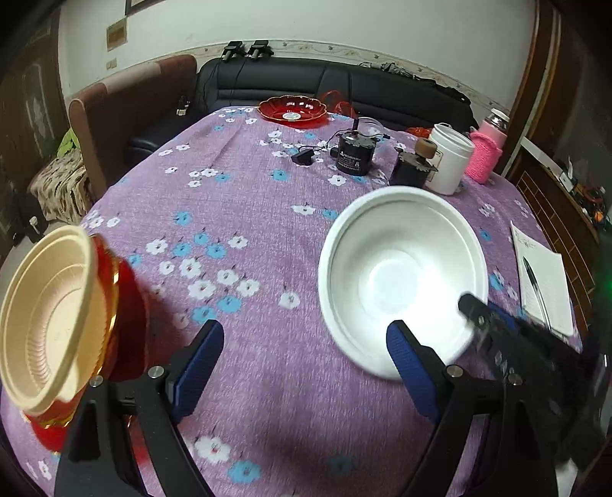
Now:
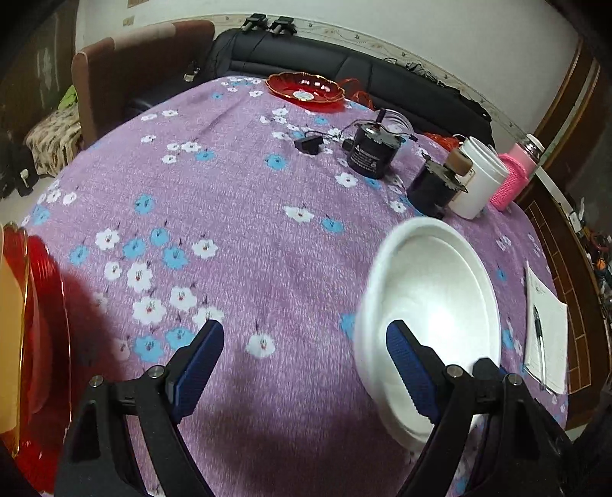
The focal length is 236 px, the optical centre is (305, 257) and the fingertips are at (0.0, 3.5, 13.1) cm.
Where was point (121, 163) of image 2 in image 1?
[154, 190]
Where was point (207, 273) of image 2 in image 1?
[243, 258]
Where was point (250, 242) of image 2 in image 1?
[271, 233]
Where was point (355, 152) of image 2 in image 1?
[341, 157]
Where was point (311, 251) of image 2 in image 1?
[317, 233]
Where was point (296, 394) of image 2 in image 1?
[319, 331]
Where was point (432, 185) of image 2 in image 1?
[406, 172]
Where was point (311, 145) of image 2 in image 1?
[305, 157]
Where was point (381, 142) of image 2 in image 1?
[359, 145]
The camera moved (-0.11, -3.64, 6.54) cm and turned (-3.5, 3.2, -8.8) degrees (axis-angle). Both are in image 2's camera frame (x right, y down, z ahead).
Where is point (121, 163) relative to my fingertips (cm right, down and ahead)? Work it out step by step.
Match in image 1: (154, 190)
Lens distortion: too large to triangulate
Depth: about 19.8 cm
Right of the camera: about -21.7 cm
Down from the camera: about -11.2 cm
From the fingertips = (right, down, depth) - fingertips = (-21.7, -11.2, 19.8) - (0.0, 3.5, 13.1) = (-21.7, -14.7, 6.7) cm
Is that point where the fingertips would close? no
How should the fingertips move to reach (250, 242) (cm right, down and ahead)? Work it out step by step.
Match in image 1: (271, 233)
Lens distortion: small
Corrected for the turn = (271, 233) rotated by (3.5, -3.2, 8.8) degrees = (262, 212)
Disparity in y = 212 - 242 = -30 px
Pixels from centre = 212 - 257 = -45 px
Depth = (focal length * move down - pixels from centre * move ahead) / disparity = (236 * (-3.64) - (-45) * 6.54) / (-30) = (-859.04 - (-294.3)) / (-30) = -564.74 / (-30) = 18.8 cm
Right of the camera = (x - centre x) * depth / focal length = (250 - 305) * 18.8 / 236 = -4.4 cm
Down from the camera = (y - centre y) * depth / focal length = (242 - 257) * 18.8 / 236 = -1.2 cm
From the fingertips = (right, down, depth) - fingertips = (-4.4, -1.2, 18.8) - (0.0, 3.5, 13.1) = (-4.4, -4.7, 5.7) cm
Is that point where the fingertips would close? no
